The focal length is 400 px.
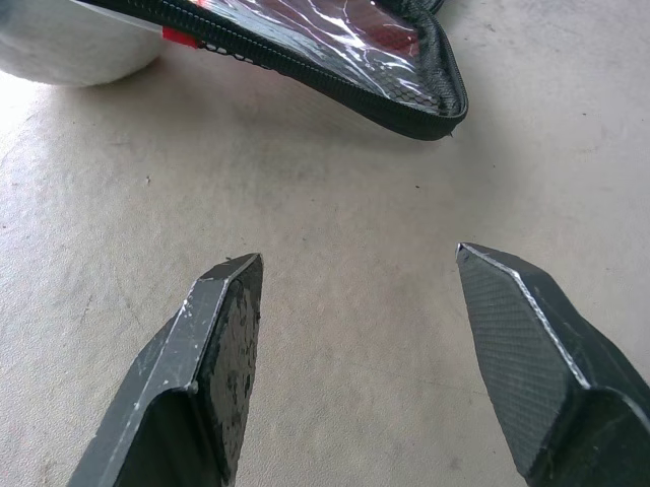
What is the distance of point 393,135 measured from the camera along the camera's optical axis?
171mm

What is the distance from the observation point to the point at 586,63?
8.56 inches

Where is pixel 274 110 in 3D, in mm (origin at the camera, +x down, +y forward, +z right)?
(-60, 172, -23)

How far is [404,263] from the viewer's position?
137 millimetres

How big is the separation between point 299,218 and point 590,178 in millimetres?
125

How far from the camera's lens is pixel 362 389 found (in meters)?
0.114

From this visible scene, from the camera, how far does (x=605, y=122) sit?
0.189 m

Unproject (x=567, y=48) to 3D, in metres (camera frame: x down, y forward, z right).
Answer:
(-0.115, 0.225, 0.137)

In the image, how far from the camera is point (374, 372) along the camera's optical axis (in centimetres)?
11.6

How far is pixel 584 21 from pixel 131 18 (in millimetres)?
261

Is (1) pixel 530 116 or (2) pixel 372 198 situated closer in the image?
(2) pixel 372 198

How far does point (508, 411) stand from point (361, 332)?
53 millimetres

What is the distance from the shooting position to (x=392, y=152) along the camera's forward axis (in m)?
0.166

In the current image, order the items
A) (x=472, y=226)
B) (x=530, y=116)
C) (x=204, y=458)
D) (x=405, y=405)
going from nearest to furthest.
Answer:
(x=204, y=458) < (x=405, y=405) < (x=472, y=226) < (x=530, y=116)

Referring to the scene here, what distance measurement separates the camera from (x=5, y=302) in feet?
0.380

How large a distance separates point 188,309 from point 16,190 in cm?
11.4

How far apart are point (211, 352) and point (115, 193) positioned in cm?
10.4

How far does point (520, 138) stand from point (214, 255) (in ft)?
0.467

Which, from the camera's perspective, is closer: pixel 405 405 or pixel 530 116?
pixel 405 405

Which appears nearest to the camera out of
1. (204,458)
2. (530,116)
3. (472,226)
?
(204,458)

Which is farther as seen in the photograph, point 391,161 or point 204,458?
point 391,161

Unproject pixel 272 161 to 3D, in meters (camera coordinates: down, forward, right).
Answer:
(-0.034, 0.157, -0.021)

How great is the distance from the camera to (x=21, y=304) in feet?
0.382
